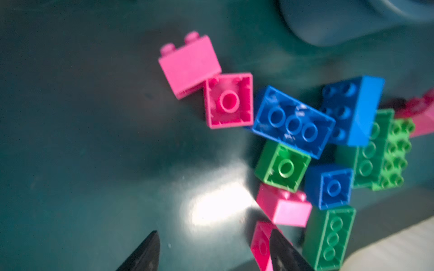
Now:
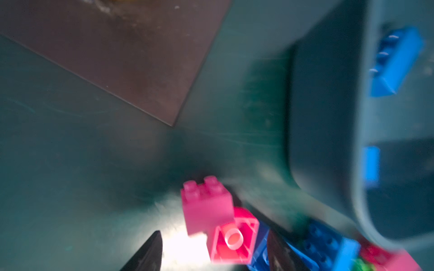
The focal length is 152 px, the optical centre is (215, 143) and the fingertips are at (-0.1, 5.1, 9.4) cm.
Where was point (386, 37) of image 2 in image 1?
out of view
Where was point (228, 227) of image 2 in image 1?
[221, 89]
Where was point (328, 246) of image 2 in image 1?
[345, 95]
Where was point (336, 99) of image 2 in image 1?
out of view
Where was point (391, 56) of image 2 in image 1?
out of view
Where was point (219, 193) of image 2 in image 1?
[194, 38]
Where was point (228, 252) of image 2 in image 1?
[228, 117]
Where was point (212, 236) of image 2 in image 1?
[205, 99]
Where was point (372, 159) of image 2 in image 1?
out of view
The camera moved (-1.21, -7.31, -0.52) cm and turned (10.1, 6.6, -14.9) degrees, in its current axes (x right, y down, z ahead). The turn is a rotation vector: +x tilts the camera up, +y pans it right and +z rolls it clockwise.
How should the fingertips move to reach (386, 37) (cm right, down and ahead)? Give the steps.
Same point in image 1: out of view, so can't triangulate
Depth by eye ≈ 12.7 cm
Right of the camera ≈ 14.3 cm
Down from the camera ≈ -8.3 cm
From the fingertips = (right, down, depth) − fingertips = (14.3, -8.3, 12.7) − (-0.1, 5.1, 9.4) = (14.4, -13.4, 3.3) cm
Between the fingers? no
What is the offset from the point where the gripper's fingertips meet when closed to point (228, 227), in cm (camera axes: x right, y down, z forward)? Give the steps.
Same point in image 1: (221, 89)
Lens distortion: small, but non-square pixels can throw off triangulation
Depth by eye ≈ 11.1 cm
Right of the camera ≈ 1.0 cm
Down from the camera ≈ 5.7 cm
From the fingertips = (right, down, depth) − fingertips = (1.0, 5.7, 11.1) − (-0.1, 5.1, 9.4) = (1.1, 0.6, 1.7) cm
Between the fingers? maybe
